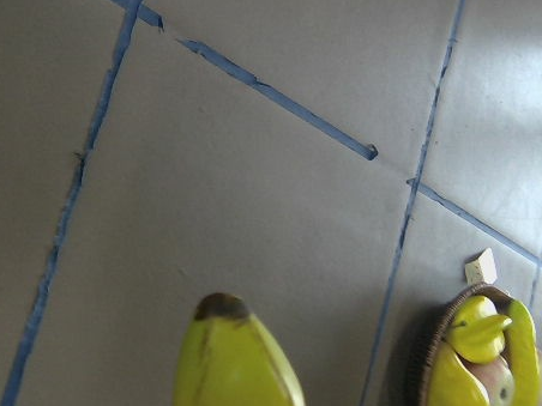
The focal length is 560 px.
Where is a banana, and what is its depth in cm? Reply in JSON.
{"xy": [238, 401], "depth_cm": 14.6}
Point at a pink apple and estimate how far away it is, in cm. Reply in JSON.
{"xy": [493, 373], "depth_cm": 63.4}
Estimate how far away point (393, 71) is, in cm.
57.6
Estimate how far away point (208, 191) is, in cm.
43.7
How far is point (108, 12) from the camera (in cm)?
36.9
